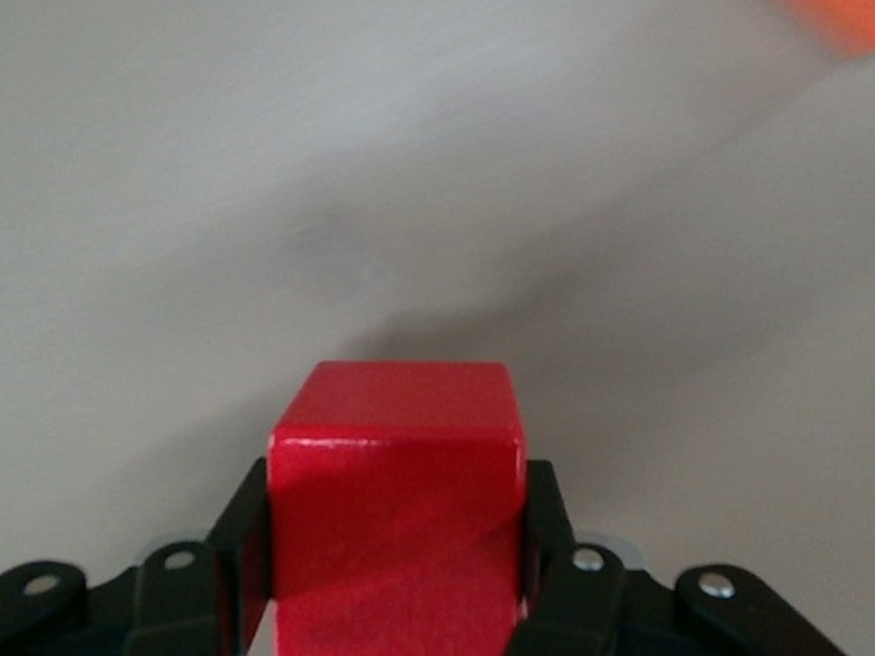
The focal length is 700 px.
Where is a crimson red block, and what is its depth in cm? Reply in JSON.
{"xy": [394, 457], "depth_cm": 13.6}
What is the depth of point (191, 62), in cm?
22.4
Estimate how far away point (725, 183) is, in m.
0.23
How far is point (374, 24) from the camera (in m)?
0.23
